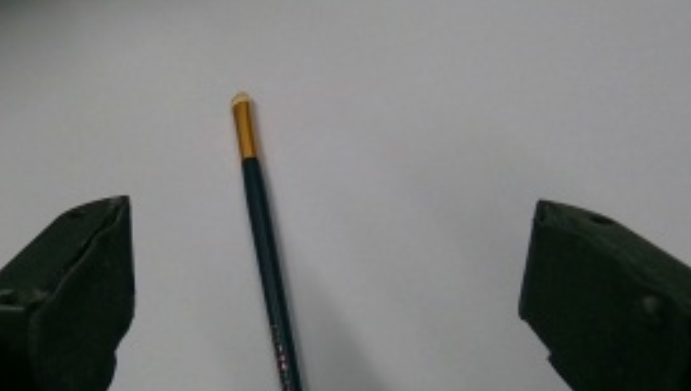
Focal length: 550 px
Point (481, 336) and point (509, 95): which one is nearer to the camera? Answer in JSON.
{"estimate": "point (481, 336)"}
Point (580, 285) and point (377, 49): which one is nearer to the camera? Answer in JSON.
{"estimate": "point (580, 285)"}
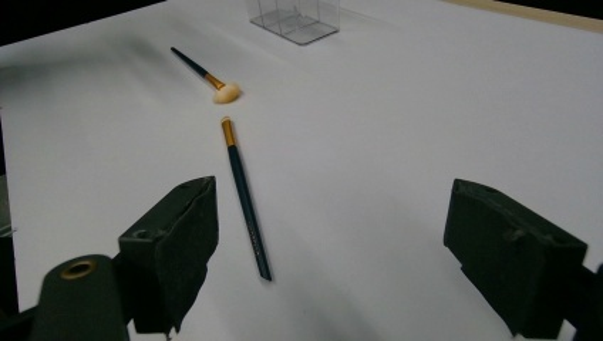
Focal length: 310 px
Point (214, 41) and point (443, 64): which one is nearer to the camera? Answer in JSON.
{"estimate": "point (443, 64)"}
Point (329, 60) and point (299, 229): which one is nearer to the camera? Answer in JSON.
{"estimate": "point (299, 229)"}
